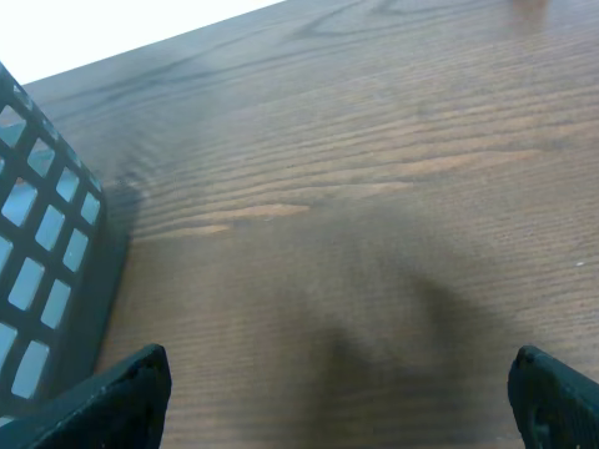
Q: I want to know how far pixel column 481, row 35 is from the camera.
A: 13.4 in
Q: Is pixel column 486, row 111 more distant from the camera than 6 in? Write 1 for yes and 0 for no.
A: 1
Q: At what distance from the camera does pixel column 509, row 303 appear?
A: 8.0 in
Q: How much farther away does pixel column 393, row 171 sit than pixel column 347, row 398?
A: 3.1 in
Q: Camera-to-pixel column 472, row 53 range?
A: 13.0 in
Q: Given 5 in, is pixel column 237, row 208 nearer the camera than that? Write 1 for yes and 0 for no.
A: 0
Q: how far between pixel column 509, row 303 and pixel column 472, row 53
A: 9.1 in
